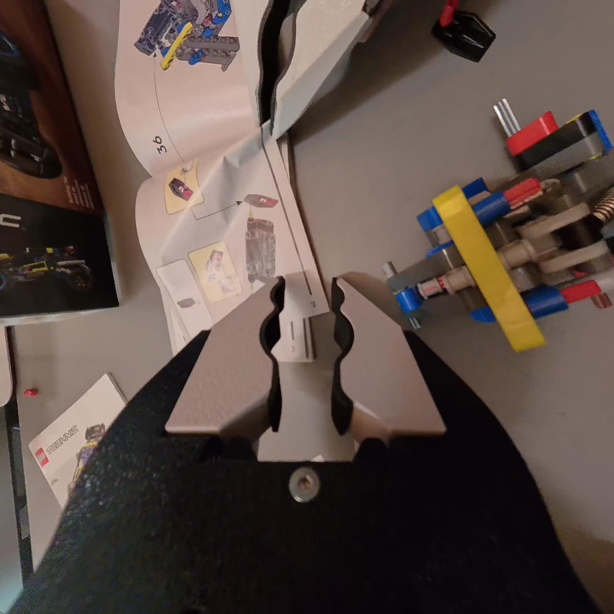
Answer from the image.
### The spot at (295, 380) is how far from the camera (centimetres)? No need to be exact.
17 cm

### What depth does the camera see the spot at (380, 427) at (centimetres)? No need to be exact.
6 cm

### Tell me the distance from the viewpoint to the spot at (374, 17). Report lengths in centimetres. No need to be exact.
10 cm

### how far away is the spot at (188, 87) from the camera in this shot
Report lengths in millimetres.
154 mm

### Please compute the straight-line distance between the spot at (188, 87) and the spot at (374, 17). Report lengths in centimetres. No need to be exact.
11 cm

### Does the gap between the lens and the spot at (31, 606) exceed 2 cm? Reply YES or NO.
YES

